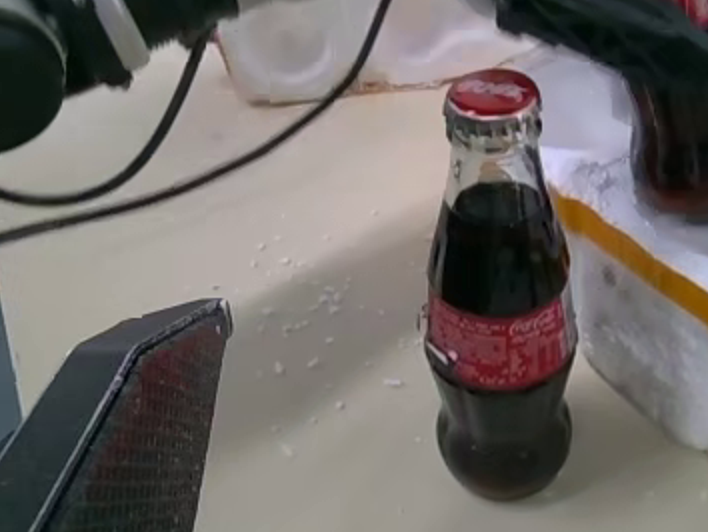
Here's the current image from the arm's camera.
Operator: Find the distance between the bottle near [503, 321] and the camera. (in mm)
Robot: 261mm
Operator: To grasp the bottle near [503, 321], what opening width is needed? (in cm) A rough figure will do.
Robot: 5cm
